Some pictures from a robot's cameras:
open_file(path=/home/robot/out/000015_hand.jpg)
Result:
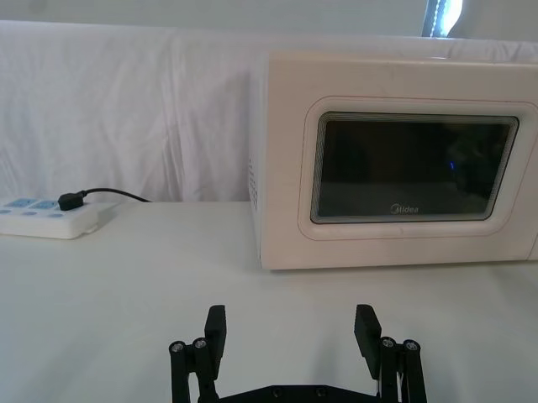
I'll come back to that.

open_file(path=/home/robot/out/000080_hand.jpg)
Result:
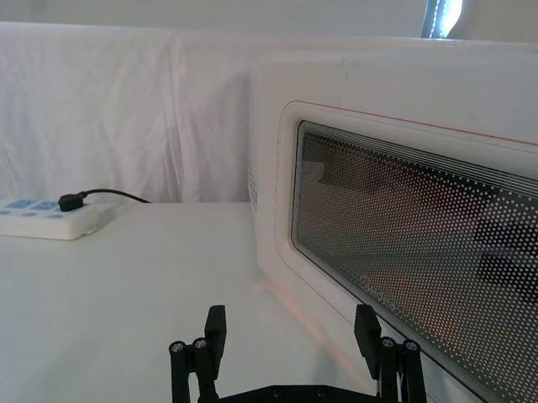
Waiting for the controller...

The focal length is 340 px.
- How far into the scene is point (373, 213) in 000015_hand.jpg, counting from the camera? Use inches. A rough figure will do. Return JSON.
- {"result_in": 15}
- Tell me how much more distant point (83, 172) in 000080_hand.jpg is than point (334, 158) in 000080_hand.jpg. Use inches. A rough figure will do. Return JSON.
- {"result_in": 16}
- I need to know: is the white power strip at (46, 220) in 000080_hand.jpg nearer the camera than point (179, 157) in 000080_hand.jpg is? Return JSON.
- {"result": true}
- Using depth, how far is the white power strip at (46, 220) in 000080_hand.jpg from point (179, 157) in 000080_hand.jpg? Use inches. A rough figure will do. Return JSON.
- {"result_in": 10}
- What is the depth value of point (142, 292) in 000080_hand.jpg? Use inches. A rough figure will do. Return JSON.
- {"result_in": 15}
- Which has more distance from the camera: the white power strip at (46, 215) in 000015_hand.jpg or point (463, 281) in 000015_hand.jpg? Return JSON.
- {"result": "white power strip at (46, 215) in 000015_hand.jpg"}
